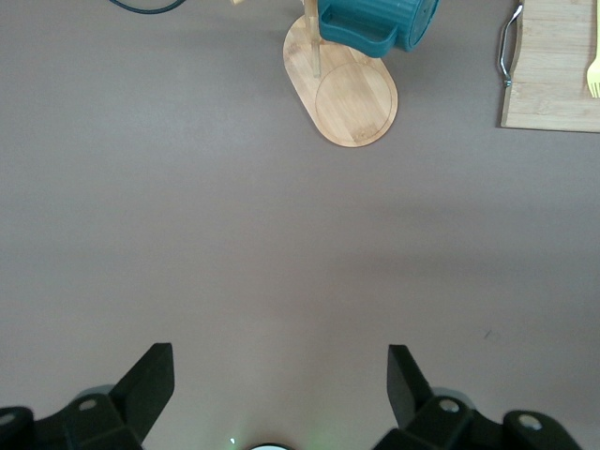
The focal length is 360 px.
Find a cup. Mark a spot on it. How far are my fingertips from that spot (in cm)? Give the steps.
Where the fingertips would meet: pixel (280, 366), depth ≈ 16.4 cm
Cup: pixel (376, 20), depth ≈ 33.4 cm
Ahead = object depth - fingertip depth = 33.4 - 16.4 = 17.0 cm
Right of the fingertips ≈ 7.8 cm
Down from the fingertips ≈ -25.6 cm
Straight-line distance = √(ahead² + right² + down²) = √(17.0² + 7.8² + (-25.6)²) = 31.7 cm
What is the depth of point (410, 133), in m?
0.587
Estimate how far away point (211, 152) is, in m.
0.599
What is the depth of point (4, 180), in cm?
61.5
